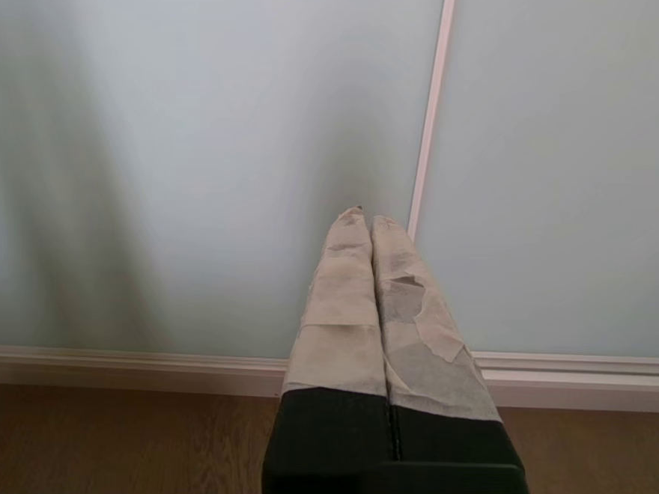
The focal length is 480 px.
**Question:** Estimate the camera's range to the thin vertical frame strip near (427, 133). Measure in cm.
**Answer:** 64.0cm

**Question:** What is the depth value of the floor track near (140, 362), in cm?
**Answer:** 88.5cm

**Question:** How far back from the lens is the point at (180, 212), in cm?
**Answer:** 71.8cm

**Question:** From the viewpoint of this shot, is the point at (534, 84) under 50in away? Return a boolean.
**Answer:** true

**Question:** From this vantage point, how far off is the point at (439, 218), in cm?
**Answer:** 71.6cm

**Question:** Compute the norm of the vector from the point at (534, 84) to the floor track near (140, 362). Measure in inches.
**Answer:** 31.0in

